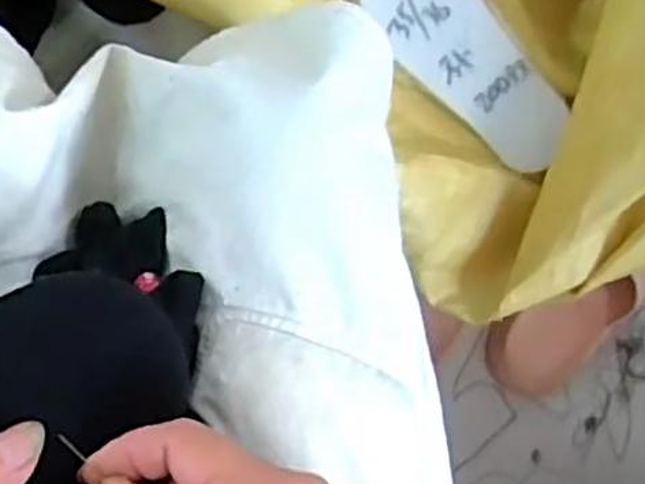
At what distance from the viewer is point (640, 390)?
0.908 m

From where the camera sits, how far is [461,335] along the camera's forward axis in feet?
2.780

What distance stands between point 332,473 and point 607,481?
1.966ft

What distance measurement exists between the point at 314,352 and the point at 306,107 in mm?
109

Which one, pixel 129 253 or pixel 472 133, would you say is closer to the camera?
pixel 129 253

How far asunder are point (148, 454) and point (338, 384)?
105mm

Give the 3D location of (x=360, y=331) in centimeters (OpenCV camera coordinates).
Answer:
(1.6, 4.0, 39.7)

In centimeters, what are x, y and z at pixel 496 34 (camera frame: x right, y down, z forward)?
(12.7, -15.2, 68.3)

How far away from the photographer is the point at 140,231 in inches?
16.08

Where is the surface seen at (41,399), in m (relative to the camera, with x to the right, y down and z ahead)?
(-0.101, 0.057, 0.309)

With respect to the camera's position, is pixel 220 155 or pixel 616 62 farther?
pixel 616 62

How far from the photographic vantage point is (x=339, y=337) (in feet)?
1.272

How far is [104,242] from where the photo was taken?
41.1cm

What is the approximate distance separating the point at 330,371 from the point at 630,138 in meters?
0.327

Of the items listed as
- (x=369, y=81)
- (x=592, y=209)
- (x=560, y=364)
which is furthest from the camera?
(x=560, y=364)

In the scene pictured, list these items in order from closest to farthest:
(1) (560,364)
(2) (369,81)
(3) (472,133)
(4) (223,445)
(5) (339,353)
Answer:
(4) (223,445) → (5) (339,353) → (2) (369,81) → (3) (472,133) → (1) (560,364)

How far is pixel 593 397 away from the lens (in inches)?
35.08

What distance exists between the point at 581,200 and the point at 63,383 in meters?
0.425

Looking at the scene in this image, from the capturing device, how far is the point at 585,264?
651mm

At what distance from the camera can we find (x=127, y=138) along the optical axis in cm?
44.2

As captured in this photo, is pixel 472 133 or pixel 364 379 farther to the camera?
pixel 472 133

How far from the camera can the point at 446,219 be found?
669mm

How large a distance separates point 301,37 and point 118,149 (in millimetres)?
108
